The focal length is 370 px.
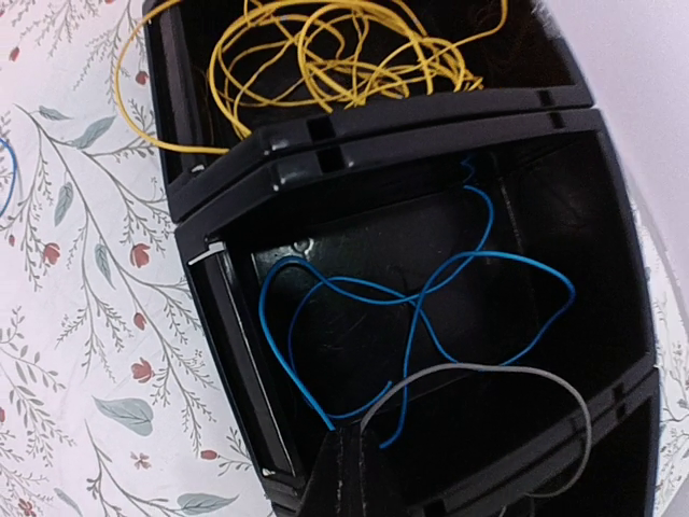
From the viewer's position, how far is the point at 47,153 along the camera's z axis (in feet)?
0.486

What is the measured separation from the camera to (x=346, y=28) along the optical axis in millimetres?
181

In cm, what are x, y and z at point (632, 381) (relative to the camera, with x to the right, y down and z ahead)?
(12.0, 5.2, 11.5)

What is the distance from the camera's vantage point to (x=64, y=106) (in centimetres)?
15.1

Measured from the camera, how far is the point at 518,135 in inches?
4.36

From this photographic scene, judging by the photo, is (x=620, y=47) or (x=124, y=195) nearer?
(x=124, y=195)

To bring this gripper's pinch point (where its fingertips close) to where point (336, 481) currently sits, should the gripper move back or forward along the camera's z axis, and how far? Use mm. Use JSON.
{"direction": "back", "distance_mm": 26}

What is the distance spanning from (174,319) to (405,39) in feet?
0.642

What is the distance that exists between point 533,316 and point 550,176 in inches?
3.20

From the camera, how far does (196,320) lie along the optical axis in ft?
0.524

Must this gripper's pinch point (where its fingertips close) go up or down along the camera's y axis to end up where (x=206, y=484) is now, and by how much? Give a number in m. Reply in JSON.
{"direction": "down", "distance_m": 0.063}

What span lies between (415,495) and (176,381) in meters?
0.118

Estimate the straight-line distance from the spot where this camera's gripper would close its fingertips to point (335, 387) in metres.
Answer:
0.074

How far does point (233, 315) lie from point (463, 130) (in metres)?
0.097

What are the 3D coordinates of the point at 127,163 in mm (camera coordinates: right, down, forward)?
(-110, -47, 158)

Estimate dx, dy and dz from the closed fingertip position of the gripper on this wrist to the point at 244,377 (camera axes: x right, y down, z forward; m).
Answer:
(-0.037, -0.009, 0.029)

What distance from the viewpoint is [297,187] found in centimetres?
9.6

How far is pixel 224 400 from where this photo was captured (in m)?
0.159

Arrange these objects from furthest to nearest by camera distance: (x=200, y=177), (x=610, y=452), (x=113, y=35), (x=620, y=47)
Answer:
(x=620, y=47) → (x=113, y=35) → (x=610, y=452) → (x=200, y=177)

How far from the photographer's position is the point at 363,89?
0.573ft

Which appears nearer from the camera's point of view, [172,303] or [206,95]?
[206,95]

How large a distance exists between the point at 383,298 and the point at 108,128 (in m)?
0.168

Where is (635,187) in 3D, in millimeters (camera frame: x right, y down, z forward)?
(248, -59, 243)

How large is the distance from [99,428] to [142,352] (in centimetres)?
5.1

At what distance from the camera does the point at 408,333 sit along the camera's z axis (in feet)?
0.573

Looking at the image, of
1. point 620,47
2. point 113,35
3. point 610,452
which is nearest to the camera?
point 610,452
